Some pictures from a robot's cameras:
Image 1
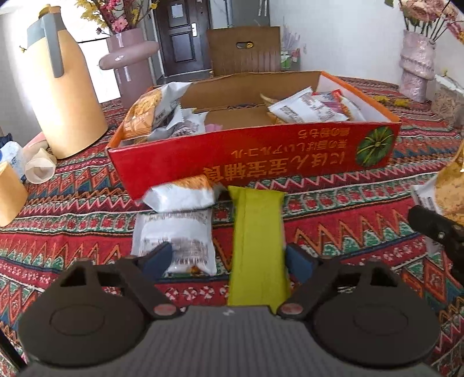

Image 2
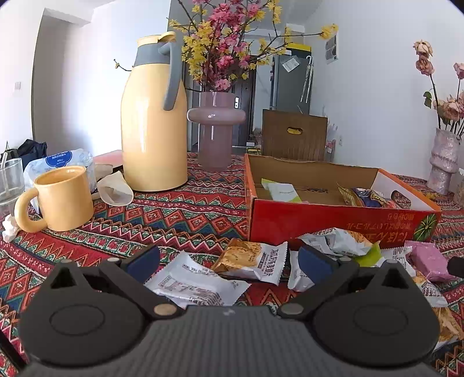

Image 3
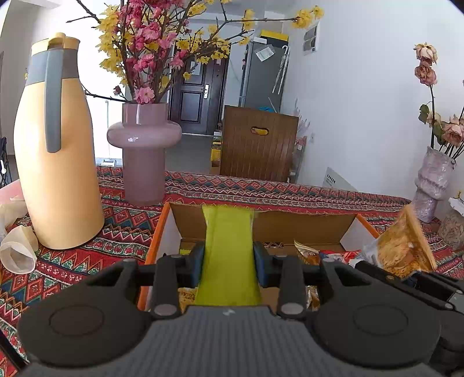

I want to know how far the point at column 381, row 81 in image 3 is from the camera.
854 mm
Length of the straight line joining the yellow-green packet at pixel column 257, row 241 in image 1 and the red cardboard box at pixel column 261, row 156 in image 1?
84 mm
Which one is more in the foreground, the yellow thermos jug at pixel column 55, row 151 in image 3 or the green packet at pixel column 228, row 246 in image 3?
The green packet
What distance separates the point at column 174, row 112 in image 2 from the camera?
360 mm
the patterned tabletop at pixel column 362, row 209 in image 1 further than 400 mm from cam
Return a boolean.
False
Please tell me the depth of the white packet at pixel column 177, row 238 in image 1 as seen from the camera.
155 mm
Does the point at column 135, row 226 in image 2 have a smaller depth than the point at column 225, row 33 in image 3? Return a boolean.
True
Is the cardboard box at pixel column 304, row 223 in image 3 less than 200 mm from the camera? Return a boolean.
False
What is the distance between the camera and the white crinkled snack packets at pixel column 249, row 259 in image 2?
214 mm
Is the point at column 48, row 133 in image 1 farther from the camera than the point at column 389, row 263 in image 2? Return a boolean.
True
